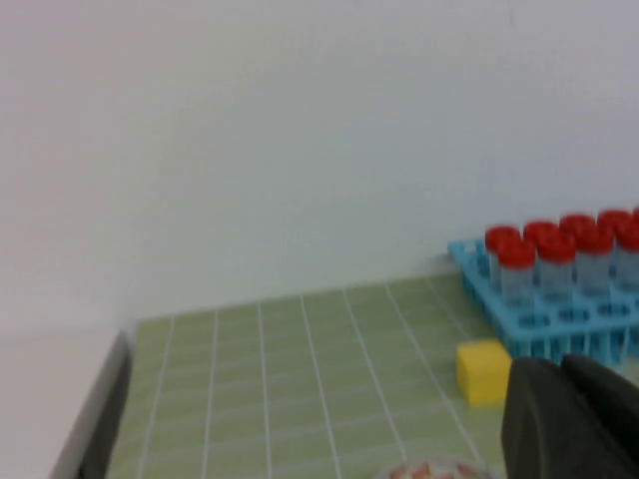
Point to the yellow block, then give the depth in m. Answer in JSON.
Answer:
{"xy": [483, 371], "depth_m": 0.510}

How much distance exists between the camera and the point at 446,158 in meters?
0.662

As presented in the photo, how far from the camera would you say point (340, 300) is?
0.752 metres

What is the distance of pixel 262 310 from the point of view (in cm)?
74.8

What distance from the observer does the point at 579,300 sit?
1.809 ft

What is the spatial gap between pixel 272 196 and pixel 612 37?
1.270ft

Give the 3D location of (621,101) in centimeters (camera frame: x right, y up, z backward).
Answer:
(31.8, 15.7, -64.9)

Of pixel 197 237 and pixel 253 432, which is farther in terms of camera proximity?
pixel 197 237

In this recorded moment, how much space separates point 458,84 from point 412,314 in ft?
0.846

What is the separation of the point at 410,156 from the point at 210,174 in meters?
0.220

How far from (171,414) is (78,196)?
0.266m

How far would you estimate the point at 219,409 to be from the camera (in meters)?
0.561

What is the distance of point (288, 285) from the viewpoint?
0.729m

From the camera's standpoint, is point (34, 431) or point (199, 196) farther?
point (199, 196)

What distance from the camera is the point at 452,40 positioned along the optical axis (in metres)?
0.612

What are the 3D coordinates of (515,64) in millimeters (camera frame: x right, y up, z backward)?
(199, 190, -626)

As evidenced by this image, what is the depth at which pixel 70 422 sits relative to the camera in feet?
1.861

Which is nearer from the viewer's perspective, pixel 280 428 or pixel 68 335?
pixel 280 428
